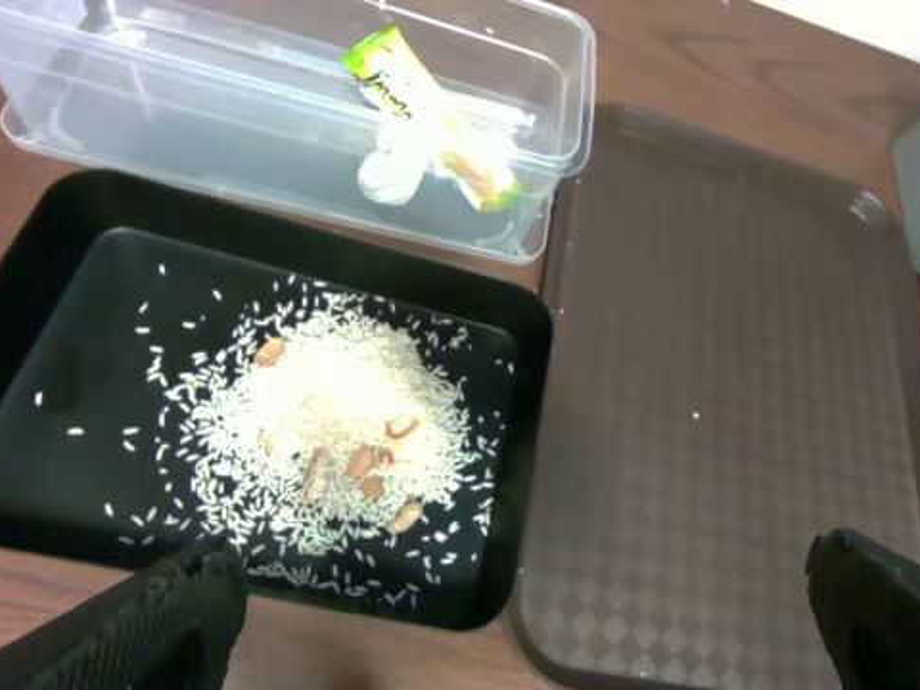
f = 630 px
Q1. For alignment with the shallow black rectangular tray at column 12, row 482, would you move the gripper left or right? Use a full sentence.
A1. To bring the tool in line with the shallow black rectangular tray at column 12, row 482, nudge it left.

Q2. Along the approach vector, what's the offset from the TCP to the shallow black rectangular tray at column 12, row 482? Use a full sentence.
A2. Looking down the gripper's axis, the fingertips are behind the shallow black rectangular tray at column 12, row 482 by 159 millimeters.

